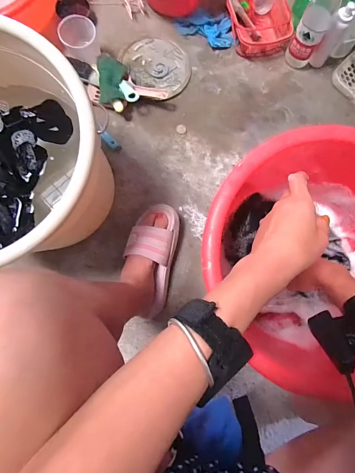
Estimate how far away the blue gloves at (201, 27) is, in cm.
68.4
